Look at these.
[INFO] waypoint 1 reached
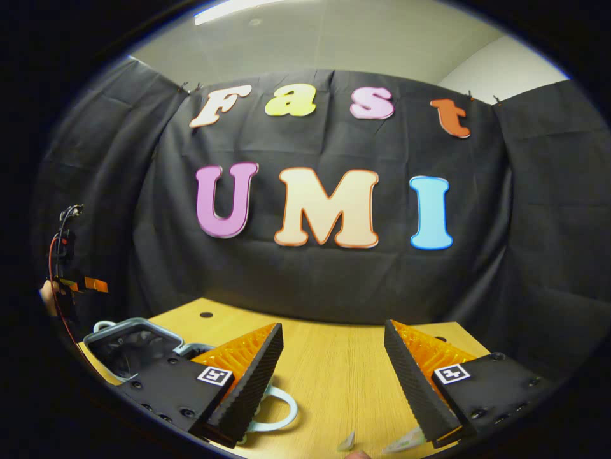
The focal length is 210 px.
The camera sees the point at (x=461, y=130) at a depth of 641 mm.
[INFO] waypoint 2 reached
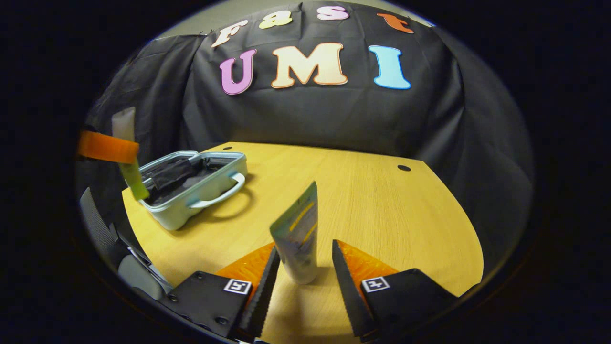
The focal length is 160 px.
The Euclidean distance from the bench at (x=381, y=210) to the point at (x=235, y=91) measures 939 mm.
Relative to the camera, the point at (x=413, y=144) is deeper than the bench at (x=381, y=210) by 285 mm.
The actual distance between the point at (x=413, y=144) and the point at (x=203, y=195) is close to 840 mm.
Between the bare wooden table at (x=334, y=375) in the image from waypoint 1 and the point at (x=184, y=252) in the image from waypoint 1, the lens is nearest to the bare wooden table at (x=334, y=375) in the image from waypoint 1.
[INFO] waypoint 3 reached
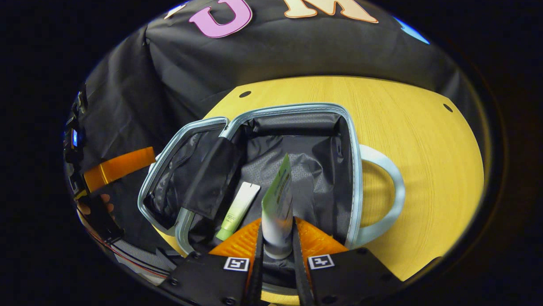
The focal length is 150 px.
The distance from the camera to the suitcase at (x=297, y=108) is 250 mm.
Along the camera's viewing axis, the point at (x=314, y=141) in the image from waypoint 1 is 740 mm out.
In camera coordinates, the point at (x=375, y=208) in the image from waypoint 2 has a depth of 314 mm.
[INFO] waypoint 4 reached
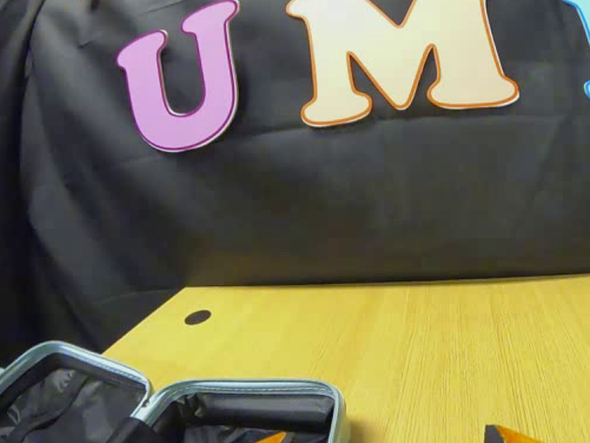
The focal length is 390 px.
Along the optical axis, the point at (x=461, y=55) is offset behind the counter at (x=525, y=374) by 179 mm.
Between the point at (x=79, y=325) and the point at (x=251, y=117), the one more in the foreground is the point at (x=251, y=117).
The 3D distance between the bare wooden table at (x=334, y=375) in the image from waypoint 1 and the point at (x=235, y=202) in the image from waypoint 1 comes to 723 mm.
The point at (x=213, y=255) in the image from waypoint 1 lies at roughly 761 mm from the camera.
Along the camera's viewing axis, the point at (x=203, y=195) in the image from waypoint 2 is 288 mm out.
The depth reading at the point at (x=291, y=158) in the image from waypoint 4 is 661 mm.
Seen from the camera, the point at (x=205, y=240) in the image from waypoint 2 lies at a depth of 215 mm.
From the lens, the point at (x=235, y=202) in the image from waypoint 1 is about 738 mm away.
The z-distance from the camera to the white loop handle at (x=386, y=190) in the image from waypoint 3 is 172 mm.
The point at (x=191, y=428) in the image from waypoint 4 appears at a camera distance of 375 mm.
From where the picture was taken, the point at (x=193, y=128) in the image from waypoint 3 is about 368 mm away.
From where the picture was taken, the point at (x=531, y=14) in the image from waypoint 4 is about 482 mm away.
